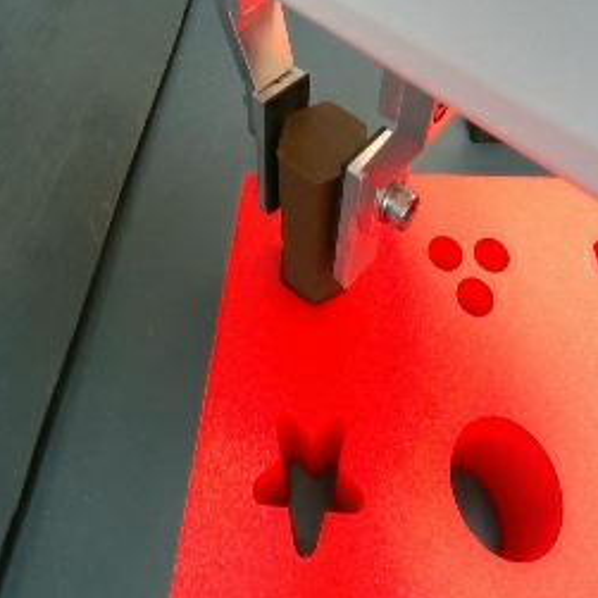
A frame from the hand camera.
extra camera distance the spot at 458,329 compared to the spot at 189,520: 29 mm
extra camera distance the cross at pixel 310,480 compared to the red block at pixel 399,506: 37 mm
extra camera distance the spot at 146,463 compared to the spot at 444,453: 53 mm
